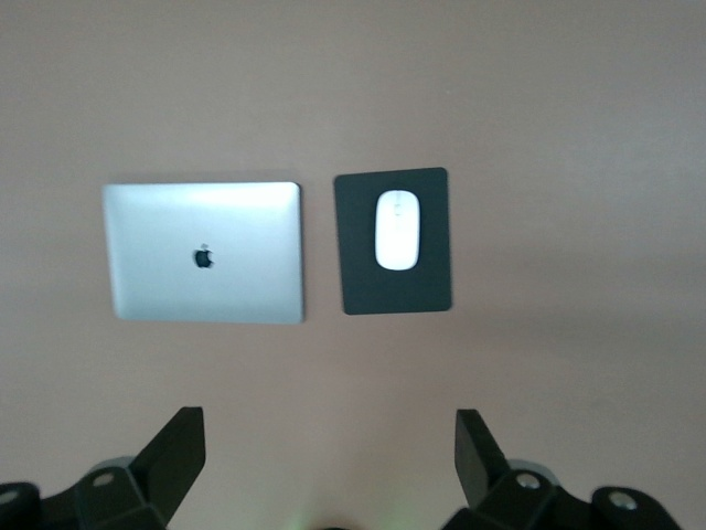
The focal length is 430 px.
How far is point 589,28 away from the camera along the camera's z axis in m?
0.558

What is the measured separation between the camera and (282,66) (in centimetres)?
60.0

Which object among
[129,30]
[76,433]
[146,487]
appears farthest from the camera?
[76,433]

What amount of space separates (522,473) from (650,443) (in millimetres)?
701

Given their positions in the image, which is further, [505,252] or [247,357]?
[247,357]

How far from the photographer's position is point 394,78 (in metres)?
0.590

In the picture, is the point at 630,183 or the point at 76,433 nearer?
the point at 630,183

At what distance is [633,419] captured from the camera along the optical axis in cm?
63.9

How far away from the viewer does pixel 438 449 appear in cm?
67.4

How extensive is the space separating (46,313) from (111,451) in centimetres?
25.8

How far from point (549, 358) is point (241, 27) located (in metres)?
0.655

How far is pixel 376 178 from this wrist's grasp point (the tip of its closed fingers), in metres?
0.491

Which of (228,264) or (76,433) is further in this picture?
(76,433)

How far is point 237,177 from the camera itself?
631 millimetres

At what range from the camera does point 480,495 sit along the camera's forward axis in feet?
0.392

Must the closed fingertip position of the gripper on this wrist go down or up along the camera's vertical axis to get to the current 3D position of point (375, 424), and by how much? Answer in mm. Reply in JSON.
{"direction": "down", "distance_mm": 183}

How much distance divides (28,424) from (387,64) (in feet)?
2.744

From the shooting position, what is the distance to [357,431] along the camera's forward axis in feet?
2.236

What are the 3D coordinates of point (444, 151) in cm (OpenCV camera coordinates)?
(12.3, -16.6, 60.0)

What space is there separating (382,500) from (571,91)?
680mm

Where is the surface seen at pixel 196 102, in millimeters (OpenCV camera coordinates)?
(-232, -244, 619)

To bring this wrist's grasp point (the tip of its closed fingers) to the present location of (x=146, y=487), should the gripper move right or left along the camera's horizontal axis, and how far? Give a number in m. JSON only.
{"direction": "left", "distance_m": 0.046}

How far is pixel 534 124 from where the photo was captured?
583 millimetres

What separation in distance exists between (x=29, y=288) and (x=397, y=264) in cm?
60.0

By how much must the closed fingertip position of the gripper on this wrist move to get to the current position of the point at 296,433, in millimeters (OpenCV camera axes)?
(-88, 203, 527)

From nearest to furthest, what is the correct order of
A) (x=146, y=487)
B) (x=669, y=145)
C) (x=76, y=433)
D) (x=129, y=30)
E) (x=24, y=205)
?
(x=146, y=487) < (x=669, y=145) < (x=129, y=30) < (x=24, y=205) < (x=76, y=433)

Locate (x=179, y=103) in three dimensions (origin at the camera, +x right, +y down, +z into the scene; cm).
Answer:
(-25.9, -24.3, 62.1)
